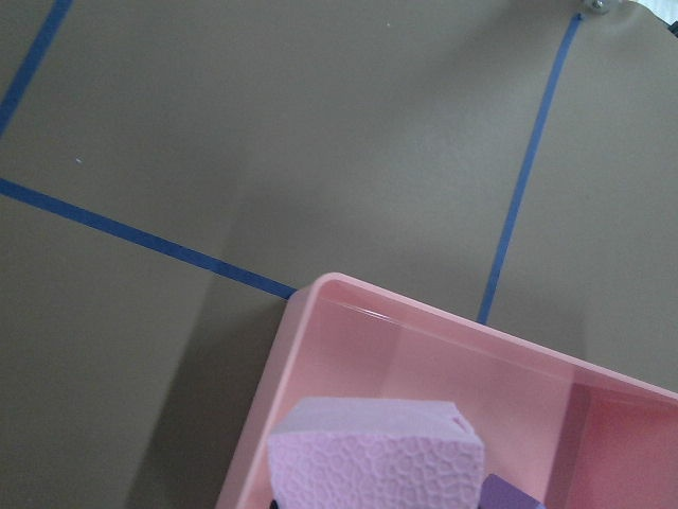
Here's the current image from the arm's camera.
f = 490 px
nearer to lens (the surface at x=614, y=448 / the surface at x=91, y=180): the surface at x=91, y=180
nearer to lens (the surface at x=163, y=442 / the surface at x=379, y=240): the surface at x=163, y=442
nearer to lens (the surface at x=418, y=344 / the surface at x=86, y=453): the surface at x=86, y=453
